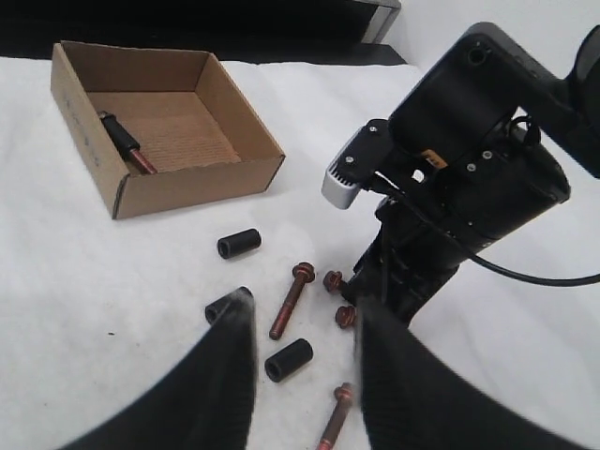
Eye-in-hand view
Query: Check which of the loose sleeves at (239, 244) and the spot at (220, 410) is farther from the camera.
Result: The loose sleeves at (239, 244)
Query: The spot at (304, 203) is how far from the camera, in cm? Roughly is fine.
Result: 46 centimetres
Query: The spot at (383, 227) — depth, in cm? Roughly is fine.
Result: 32 centimetres
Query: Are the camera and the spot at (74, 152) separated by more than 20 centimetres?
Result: Yes
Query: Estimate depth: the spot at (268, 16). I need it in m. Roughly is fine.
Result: 0.65 metres
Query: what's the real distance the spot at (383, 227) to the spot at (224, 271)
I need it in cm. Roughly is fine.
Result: 13 centimetres
